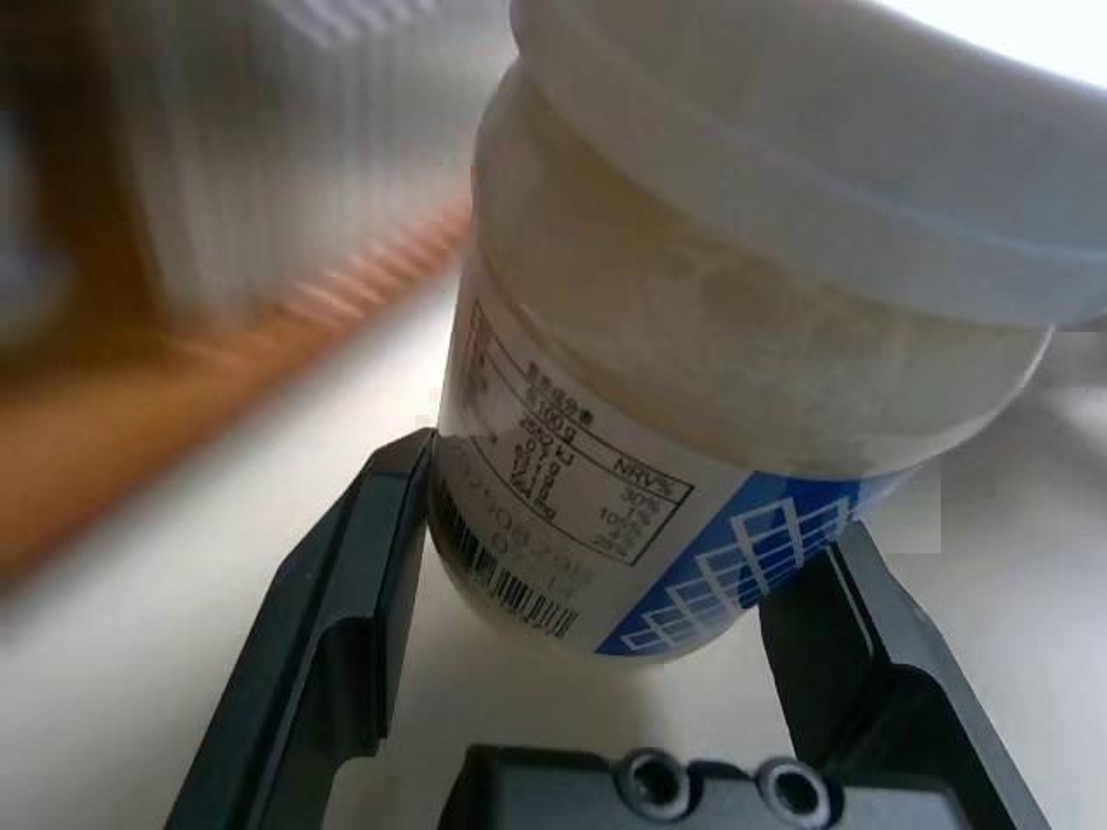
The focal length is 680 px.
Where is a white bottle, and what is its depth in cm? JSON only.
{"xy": [710, 329], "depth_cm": 5.4}
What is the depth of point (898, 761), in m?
0.072
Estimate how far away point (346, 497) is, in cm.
8.1
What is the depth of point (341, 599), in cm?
6.9
